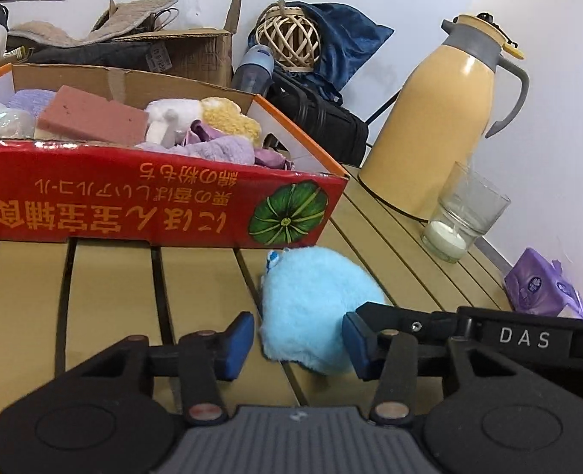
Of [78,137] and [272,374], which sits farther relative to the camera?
[78,137]

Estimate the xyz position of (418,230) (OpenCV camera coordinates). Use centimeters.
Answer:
(16.9, -0.9, 40.2)

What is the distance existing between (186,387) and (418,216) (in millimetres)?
417

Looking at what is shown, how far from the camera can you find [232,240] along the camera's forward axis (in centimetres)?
21.9

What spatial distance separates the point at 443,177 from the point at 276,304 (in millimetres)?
334

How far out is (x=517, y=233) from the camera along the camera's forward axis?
50.77 inches

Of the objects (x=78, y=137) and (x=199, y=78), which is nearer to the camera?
(x=78, y=137)

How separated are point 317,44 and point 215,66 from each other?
1.244 feet

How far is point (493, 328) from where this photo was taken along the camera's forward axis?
0.323 feet

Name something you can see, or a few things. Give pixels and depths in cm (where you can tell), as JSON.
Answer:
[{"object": "purple tissue pack", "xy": [540, 288], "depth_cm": 28.7}, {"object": "white-and-yellow plush", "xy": [216, 119]}, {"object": "wicker ball", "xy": [288, 36], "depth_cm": 70.5}, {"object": "slatted tan table", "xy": [101, 297], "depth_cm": 15.1}, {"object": "black bag", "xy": [323, 122], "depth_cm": 45.9}, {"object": "red cardboard box", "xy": [131, 198], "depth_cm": 16.6}]

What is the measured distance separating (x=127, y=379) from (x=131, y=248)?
0.463 feet

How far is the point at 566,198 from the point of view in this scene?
40.63 inches

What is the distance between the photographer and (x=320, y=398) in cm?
15.5

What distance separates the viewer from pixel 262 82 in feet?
1.741

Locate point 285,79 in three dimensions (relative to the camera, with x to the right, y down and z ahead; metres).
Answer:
(-0.014, -0.304, 0.563)

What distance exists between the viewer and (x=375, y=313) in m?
0.155

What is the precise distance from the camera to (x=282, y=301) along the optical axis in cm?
16.5

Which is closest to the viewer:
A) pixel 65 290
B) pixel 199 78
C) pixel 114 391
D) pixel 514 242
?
pixel 114 391
